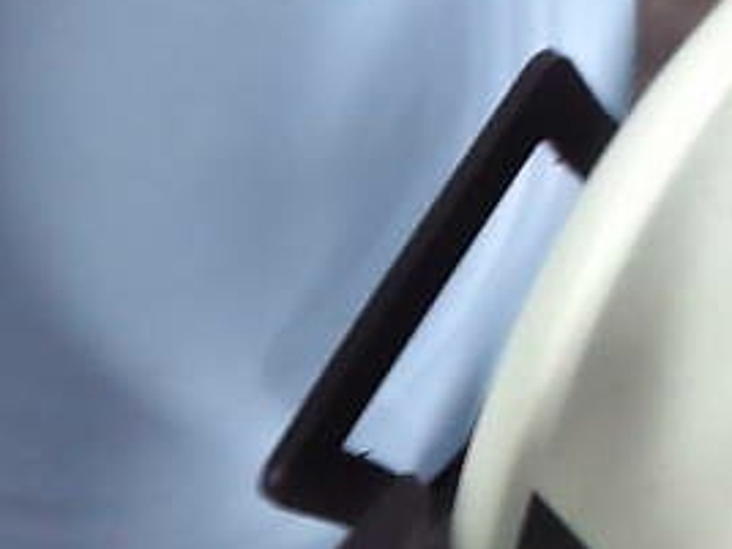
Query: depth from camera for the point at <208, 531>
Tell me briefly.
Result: The point at <208, 531> is at a depth of 272 millimeters.
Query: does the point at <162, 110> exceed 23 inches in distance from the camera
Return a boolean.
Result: false
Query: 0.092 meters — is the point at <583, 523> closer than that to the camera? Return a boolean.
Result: false
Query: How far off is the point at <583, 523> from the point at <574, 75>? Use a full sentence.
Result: The direct distance between the point at <574, 75> and the point at <583, 523> works out to 137 millimeters.
